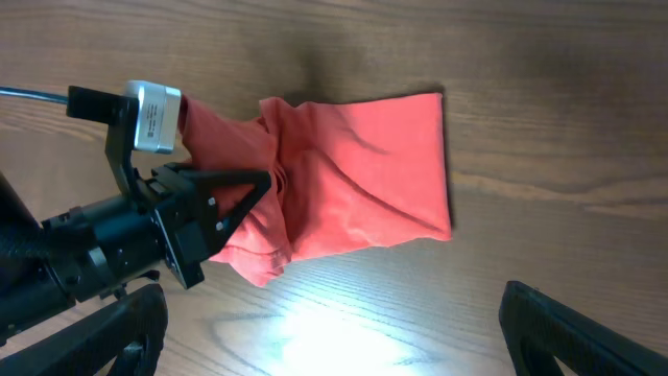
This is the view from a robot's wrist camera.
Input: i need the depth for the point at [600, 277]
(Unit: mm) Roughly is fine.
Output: 333 millimeters
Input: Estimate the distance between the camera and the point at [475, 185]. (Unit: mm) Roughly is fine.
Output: 371 millimeters
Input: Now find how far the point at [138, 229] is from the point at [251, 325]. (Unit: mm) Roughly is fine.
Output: 257 millimeters
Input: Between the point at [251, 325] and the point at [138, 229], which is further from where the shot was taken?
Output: The point at [251, 325]
